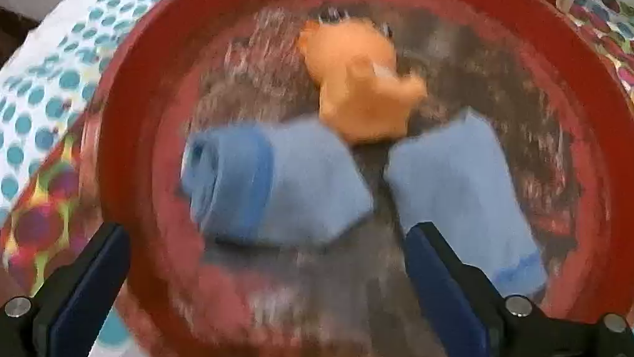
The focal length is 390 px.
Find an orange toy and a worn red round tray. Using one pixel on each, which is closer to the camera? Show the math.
Orange toy: pixel (368, 101), depth ≈ 17.1 cm
Worn red round tray: pixel (316, 353), depth ≈ 14.3 cm
Depths: 14.3 < 17.1
Closer to the camera: worn red round tray
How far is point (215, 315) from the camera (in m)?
0.155
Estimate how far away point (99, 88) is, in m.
0.184
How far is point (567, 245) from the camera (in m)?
0.158
